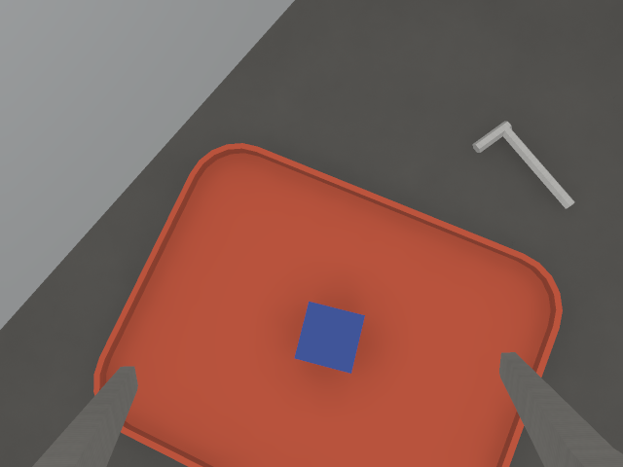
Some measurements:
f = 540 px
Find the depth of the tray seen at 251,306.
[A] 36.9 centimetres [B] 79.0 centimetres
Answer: [A] 36.9 centimetres
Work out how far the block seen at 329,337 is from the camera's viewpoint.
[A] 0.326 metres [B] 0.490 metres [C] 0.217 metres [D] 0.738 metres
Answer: [A] 0.326 metres
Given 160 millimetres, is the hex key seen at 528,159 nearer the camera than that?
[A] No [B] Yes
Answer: [A] No
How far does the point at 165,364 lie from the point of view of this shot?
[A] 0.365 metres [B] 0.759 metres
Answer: [A] 0.365 metres
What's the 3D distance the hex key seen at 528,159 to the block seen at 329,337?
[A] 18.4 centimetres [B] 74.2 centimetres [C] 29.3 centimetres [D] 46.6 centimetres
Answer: [A] 18.4 centimetres
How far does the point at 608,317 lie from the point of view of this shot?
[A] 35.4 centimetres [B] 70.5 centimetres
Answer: [A] 35.4 centimetres
